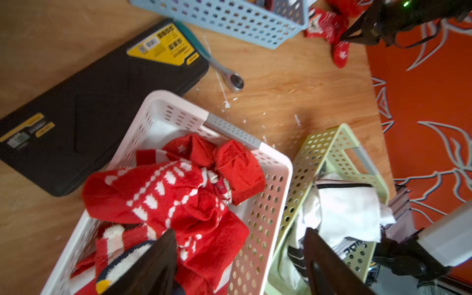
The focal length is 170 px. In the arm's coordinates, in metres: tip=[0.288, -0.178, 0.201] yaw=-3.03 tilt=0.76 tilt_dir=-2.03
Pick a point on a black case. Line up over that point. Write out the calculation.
Black case: at (89, 115)
Spot straight below the gripper: (196, 203)
Gap right in the picture ~ -0.116 m
Gap up in the picture ~ 0.095 m
Picture right, in the arm's axes = (cos(yaw), sin(yaw)) = (cos(-3.03), sin(-3.03)) = (-0.994, -0.111)
Picture up, in the arm's axes = (-sin(yaw), cos(yaw)) = (0.111, -0.994)
Move = gap right * picture right + gap up * picture up = -0.116 * (-0.994, -0.111) + 0.095 * (0.111, -0.994) = (0.126, -0.082) m
New position = tip + move = (0.288, -0.178) + (0.126, -0.082) = (0.414, -0.260) m
Length of the move = sqrt(0.126**2 + (-0.082)**2) = 0.150 m
Lined up before moving (within 0.02 m)? 0.150 >= 0.02, so no
